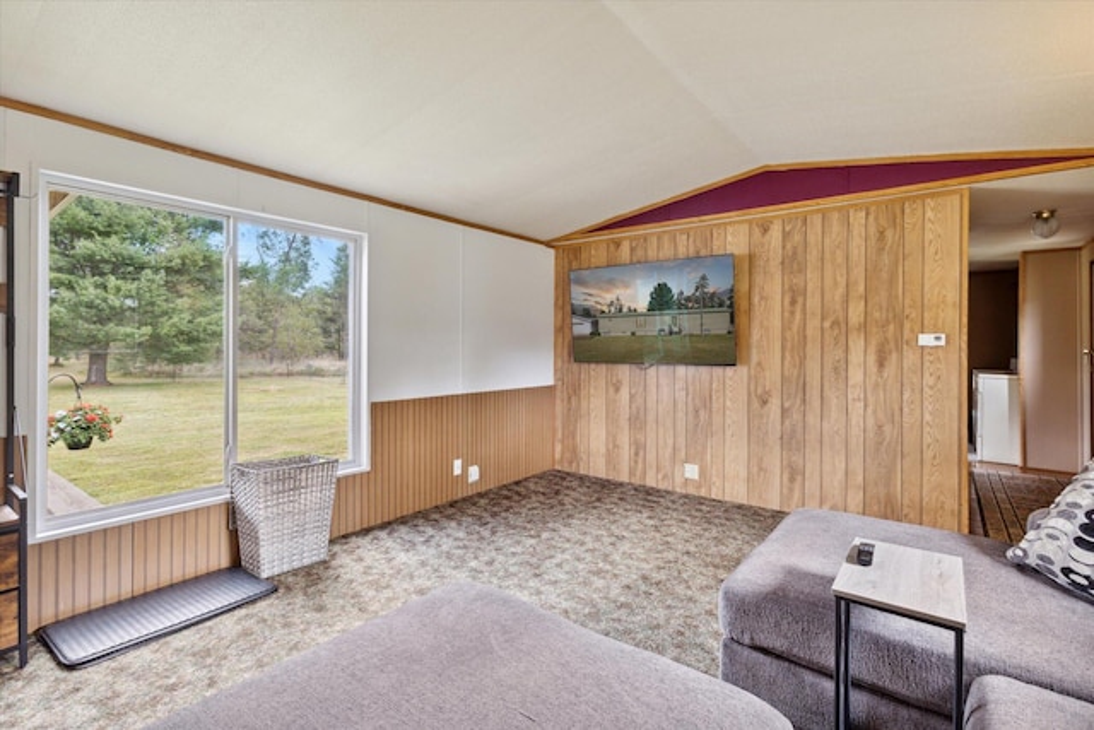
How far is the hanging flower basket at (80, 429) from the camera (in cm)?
245.5
